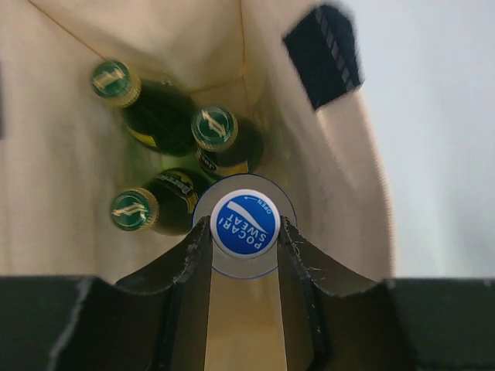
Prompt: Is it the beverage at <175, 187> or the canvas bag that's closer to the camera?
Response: The canvas bag.

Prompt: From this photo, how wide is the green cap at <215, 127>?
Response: 0.027 metres.

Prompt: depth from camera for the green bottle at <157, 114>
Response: 0.234 metres.

